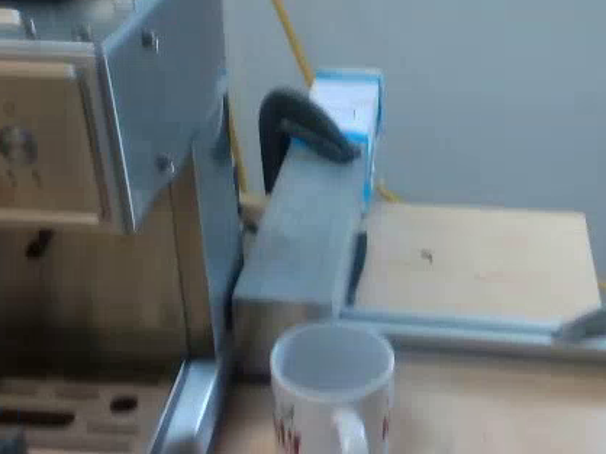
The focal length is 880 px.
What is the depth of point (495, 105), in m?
1.611
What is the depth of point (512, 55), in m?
1.557
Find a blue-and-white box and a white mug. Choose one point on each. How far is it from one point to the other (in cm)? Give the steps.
Blue-and-white box: pixel (353, 102), depth ≈ 99.2 cm
White mug: pixel (326, 398), depth ≈ 54.6 cm
Offset in the image plane ≈ 26.8 cm
Depth offset = 99.2 - 54.6 = 44.6 cm
Total distance = √(offset in the image plane² + depth offset²) = √(26.8² + 44.6²) = 52.0 cm
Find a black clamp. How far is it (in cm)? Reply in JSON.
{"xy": [305, 124], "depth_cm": 87.5}
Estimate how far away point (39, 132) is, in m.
0.434
